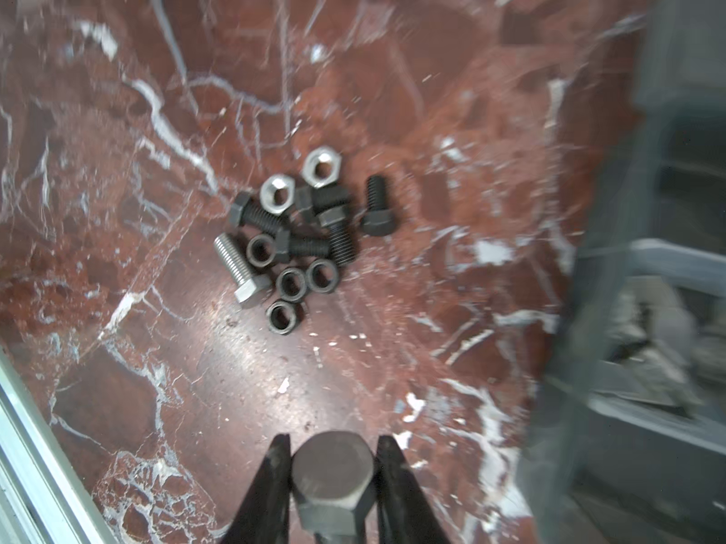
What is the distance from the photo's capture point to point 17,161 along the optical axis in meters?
0.24

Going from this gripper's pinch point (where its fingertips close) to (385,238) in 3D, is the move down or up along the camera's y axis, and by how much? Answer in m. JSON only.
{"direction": "up", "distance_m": 0.071}

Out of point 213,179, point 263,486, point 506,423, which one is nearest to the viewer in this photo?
point 263,486

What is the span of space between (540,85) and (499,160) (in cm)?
4.7

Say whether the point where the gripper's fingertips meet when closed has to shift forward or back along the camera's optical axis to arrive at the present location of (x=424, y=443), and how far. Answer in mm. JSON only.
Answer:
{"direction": "forward", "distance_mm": 104}

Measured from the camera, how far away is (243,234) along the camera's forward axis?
0.21 metres

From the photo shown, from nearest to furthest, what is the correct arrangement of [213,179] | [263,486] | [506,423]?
[263,486] → [506,423] → [213,179]

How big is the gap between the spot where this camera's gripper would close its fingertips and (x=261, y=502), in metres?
0.04

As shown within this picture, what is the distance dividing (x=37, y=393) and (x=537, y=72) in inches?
17.02

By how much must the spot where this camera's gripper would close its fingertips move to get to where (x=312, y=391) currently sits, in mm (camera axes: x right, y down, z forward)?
(-24, 25, 112)

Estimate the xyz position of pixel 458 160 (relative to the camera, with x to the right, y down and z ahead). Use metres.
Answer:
(0.059, -0.066, 0.202)

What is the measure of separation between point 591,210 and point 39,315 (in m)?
0.41

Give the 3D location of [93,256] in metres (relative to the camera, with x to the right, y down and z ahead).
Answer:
(-0.219, -0.012, 0.226)

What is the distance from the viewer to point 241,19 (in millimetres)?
221

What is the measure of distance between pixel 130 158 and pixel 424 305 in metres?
0.25

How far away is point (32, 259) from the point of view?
0.23 metres

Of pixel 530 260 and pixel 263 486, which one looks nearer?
pixel 263 486

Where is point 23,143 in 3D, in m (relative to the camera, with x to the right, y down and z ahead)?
(-0.297, -0.106, 0.238)

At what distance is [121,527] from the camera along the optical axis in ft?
0.70

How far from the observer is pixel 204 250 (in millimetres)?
217

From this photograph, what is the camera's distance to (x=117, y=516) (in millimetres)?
215

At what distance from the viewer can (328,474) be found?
7.3cm

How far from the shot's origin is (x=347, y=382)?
0.20 meters

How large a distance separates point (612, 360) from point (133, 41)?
15.12 inches

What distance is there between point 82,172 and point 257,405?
230 millimetres

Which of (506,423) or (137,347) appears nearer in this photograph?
(506,423)

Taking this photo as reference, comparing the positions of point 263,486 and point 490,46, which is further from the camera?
point 490,46
